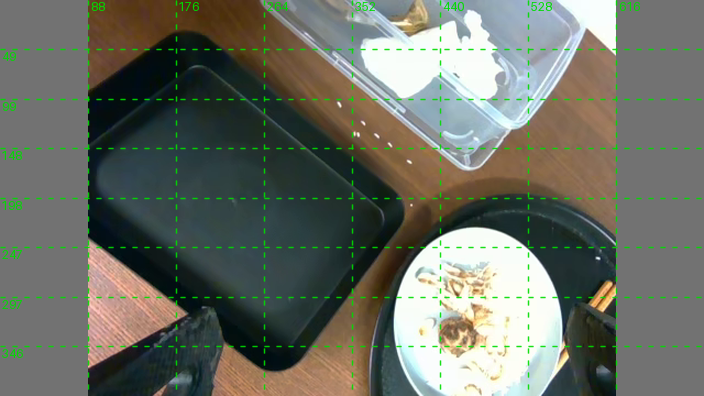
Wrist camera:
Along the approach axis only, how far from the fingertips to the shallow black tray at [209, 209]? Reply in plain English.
21.7 centimeters forward.

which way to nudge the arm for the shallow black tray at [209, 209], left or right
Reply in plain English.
Left!

